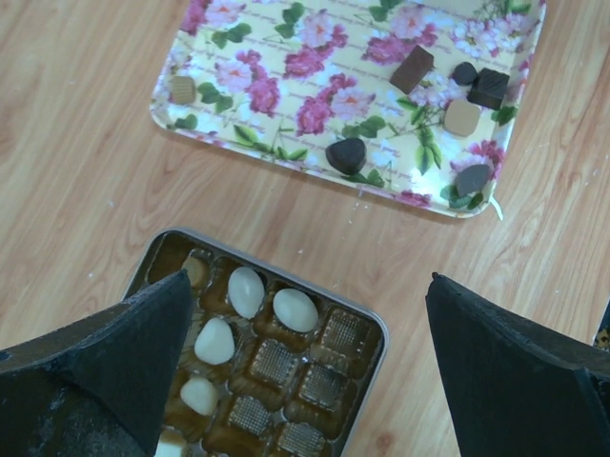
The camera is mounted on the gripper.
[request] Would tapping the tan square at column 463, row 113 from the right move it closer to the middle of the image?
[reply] yes
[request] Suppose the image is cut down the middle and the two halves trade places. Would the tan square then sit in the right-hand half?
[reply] no
